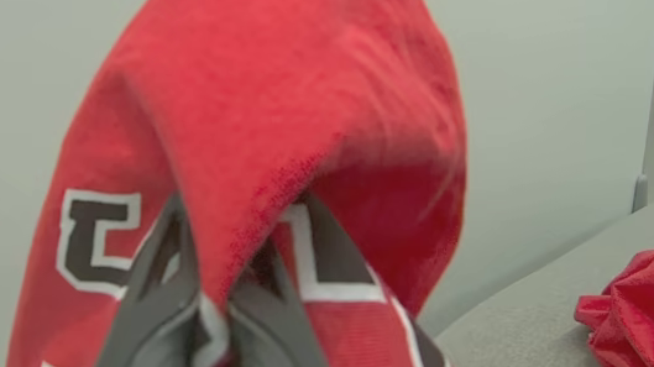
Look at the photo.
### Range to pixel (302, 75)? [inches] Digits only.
3.6

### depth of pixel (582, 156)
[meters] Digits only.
1.274

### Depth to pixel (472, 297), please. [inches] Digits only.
43.5

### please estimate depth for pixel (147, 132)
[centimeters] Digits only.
10.0

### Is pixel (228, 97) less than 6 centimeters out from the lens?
Nope.

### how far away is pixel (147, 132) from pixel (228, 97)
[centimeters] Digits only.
1.9

